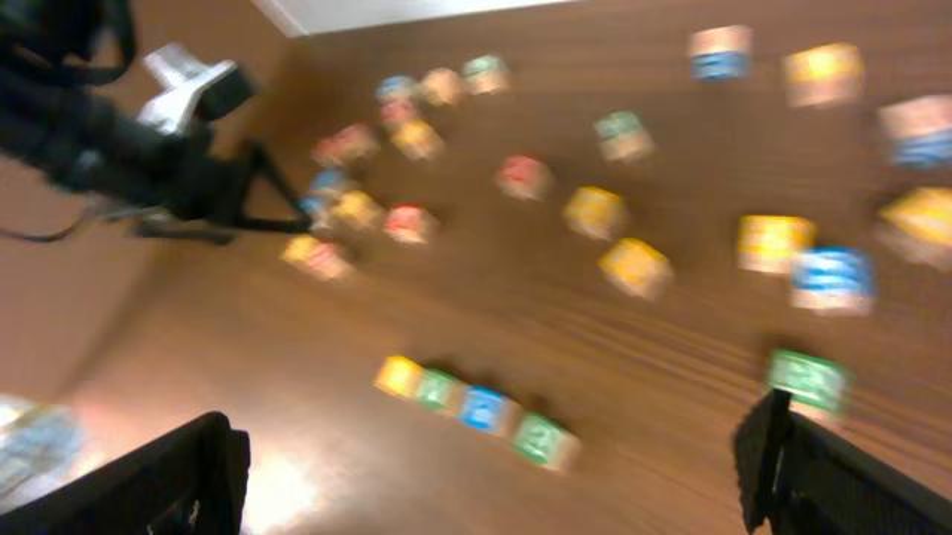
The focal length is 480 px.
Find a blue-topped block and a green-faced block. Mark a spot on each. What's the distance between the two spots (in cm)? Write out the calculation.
Blue-topped block: at (487, 413), depth ≈ 38.5 cm
Green-faced block: at (546, 445), depth ≈ 37.2 cm
Offset across the image ≈ 5.0 cm
Depth offset = 38.5 − 37.2 = 1.3 cm
Total distance = √(offset across the image² + depth offset²) = √(5.0² + 1.3²) = 5.2 cm
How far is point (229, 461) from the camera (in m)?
0.09
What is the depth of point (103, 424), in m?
0.69
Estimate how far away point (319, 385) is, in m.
0.52
